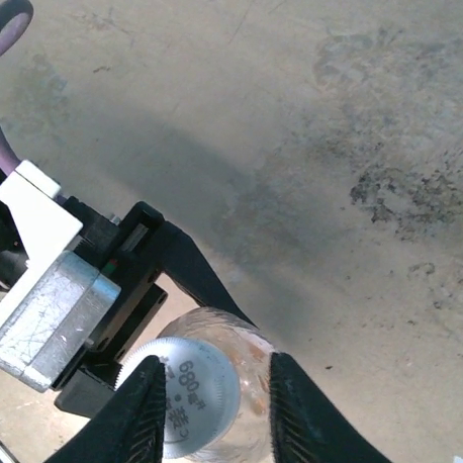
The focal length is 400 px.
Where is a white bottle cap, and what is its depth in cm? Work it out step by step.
Position in the image: (202, 379)
Endpoints: (150, 341), (217, 437)
Size in the image = √((217 - 150)² + (437 - 341)²) = 117 px
Real size ≈ 2.9 cm
Distance = focal length · real size / size in the image = 400 · 2.9 / 117 = 9.9 cm
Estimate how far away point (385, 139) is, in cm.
37.9
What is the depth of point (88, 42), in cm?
48.9
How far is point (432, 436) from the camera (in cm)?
30.5
